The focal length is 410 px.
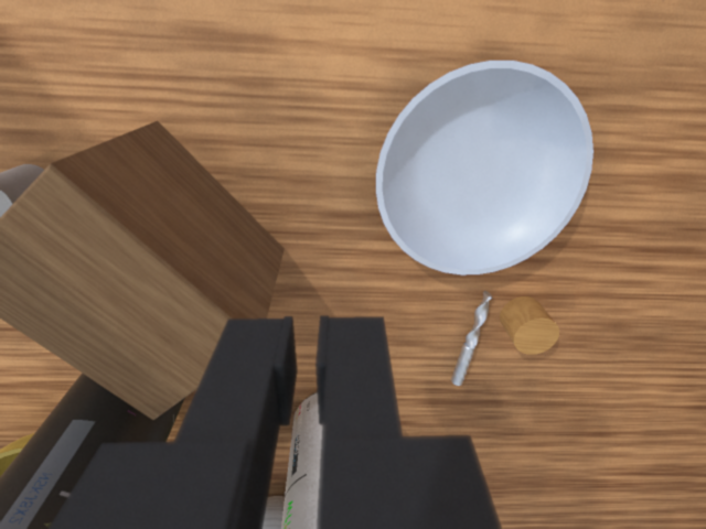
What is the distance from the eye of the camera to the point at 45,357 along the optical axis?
25.9 centimetres

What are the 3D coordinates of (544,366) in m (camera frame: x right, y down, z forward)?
(0.129, 0.069, 0.279)

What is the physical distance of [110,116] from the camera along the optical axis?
0.196 m

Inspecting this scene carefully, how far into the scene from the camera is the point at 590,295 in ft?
0.832

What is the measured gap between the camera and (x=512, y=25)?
0.185 m

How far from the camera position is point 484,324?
0.261m

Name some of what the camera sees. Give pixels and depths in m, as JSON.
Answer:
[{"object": "can", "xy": [71, 451], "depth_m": 0.162}, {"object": "block", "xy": [134, 266], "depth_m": 0.138}, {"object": "bowl", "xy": [484, 166], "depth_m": 0.210}, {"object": "cylinder", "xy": [15, 183], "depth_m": 0.187}]

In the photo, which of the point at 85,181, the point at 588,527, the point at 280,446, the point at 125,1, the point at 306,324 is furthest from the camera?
the point at 588,527

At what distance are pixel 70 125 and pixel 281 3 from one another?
0.378 ft

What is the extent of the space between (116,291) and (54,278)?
0.78 inches

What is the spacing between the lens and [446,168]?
0.209 metres

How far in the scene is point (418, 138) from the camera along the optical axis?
0.200m

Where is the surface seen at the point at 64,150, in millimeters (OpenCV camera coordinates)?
(-141, -56, 202)

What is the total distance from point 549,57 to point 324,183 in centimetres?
12.1

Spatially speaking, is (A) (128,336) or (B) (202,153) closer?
(A) (128,336)

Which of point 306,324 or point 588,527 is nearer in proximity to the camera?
point 306,324

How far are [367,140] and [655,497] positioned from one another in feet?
1.275

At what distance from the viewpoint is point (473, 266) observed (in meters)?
0.219
